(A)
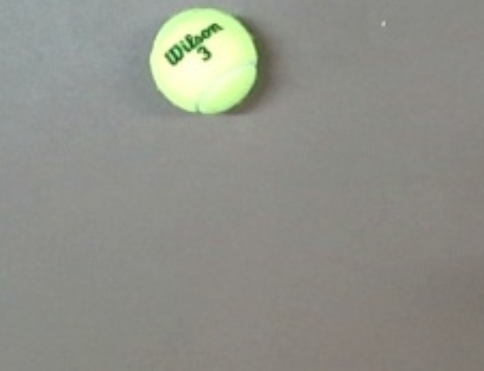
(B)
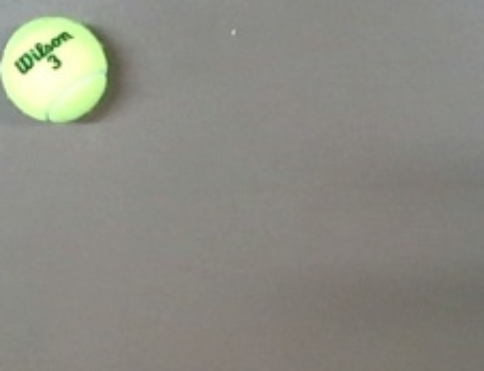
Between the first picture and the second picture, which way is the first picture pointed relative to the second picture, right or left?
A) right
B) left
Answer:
B
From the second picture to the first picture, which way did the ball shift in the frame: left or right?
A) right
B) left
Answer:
A
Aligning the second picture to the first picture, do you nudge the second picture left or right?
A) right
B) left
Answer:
A
